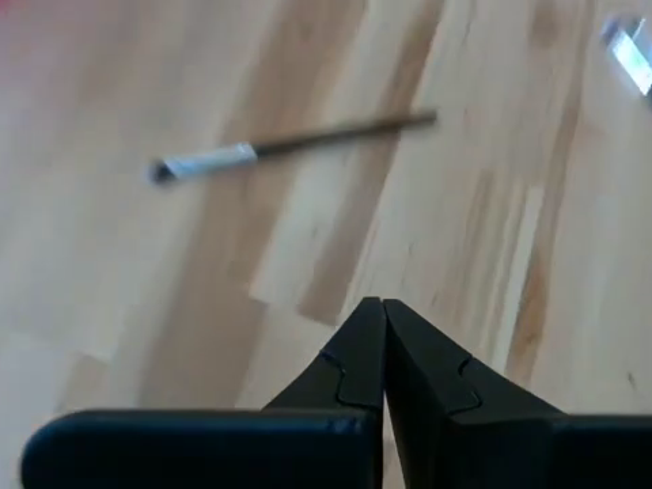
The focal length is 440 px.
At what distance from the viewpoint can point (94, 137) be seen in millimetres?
216

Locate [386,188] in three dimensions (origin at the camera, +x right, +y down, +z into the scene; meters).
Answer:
(0.032, -0.030, 0.236)

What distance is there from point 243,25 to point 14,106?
122mm

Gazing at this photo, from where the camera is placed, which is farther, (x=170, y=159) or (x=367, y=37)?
(x=367, y=37)

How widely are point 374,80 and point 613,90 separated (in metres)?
0.16

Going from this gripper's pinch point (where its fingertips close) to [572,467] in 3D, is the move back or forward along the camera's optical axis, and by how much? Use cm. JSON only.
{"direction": "back", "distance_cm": 7.4}

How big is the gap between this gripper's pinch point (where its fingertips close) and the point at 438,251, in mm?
132

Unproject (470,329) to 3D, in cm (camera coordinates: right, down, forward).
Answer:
(7.5, 4.4, 22.4)

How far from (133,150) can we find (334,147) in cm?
10.1

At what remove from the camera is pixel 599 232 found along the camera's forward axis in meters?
0.25

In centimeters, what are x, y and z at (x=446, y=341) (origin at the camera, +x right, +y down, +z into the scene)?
(2.2, 1.8, 7.9)

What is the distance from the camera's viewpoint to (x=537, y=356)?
0.744ft

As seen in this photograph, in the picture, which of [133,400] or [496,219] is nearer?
[133,400]

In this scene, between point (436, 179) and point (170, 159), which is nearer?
point (170, 159)

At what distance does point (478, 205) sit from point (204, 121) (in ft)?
0.51

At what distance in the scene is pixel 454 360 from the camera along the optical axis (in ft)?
0.23

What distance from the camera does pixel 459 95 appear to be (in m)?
0.26

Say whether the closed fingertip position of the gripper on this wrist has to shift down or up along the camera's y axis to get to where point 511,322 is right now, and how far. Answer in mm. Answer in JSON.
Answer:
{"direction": "down", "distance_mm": 21}

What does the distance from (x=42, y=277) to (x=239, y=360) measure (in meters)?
0.09

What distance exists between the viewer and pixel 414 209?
235mm

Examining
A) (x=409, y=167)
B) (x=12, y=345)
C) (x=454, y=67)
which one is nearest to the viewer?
(x=12, y=345)

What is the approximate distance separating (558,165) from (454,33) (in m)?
0.10

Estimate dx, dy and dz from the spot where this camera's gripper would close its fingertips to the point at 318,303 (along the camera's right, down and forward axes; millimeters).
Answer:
(-17, 9, 105)

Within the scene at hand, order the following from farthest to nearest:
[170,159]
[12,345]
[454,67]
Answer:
1. [454,67]
2. [170,159]
3. [12,345]

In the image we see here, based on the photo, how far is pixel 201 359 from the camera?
0.20 meters

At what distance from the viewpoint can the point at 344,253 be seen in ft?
0.73

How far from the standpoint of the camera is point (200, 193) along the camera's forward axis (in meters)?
0.22
